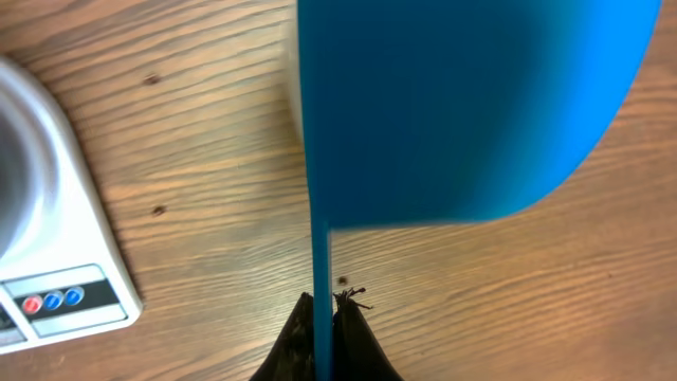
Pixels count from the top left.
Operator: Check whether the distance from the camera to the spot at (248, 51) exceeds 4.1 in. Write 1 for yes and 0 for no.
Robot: 1
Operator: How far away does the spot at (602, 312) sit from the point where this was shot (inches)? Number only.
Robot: 13.7
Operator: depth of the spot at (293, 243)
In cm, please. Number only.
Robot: 27.9
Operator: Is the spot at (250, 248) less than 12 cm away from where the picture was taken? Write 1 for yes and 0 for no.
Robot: 0
